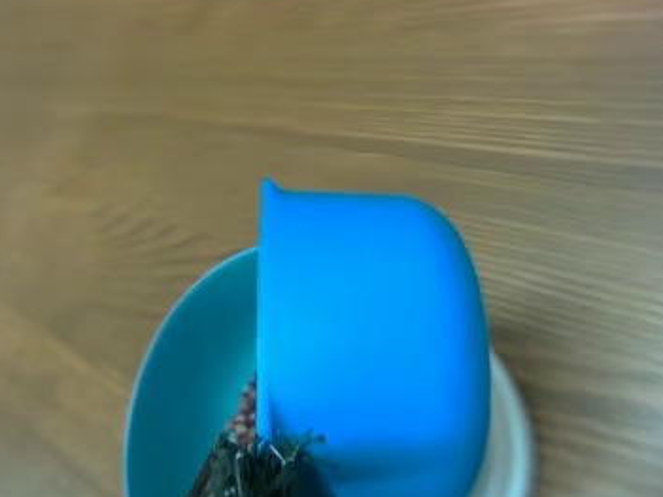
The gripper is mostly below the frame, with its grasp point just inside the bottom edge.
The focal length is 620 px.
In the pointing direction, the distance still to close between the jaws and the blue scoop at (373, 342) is 2.0 cm.
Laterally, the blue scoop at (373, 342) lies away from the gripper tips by 1.7 cm right.
